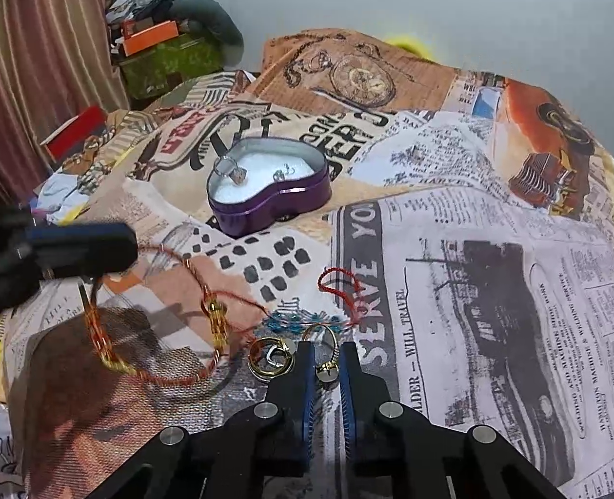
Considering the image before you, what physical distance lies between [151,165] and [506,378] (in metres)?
0.370

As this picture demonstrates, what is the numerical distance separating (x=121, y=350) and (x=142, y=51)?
164.5 centimetres

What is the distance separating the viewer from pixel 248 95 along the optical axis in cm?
51.9

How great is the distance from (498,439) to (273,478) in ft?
0.260

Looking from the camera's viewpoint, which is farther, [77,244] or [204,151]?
[204,151]

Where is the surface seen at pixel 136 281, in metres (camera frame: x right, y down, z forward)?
(-0.133, 0.022, 0.206)

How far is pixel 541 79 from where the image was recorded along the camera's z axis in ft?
2.754

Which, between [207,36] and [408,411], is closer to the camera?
[408,411]

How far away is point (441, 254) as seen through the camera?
0.179m

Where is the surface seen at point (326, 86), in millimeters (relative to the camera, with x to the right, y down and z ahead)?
(33, -300, 496)

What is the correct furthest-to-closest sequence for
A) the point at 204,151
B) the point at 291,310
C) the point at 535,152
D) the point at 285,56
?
the point at 285,56
the point at 535,152
the point at 204,151
the point at 291,310

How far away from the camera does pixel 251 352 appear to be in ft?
0.436

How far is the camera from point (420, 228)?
0.187 m

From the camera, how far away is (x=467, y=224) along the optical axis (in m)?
0.189

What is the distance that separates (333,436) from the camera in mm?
104

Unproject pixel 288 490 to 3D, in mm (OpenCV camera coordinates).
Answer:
(-8, 86, 83)

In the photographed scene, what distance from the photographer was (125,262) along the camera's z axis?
0.345 feet

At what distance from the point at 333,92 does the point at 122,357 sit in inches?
20.50

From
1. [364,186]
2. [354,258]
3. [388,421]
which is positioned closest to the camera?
[388,421]

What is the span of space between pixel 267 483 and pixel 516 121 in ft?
2.169

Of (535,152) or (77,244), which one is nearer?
(77,244)

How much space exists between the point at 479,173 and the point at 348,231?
0.154m

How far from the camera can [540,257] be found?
0.184m
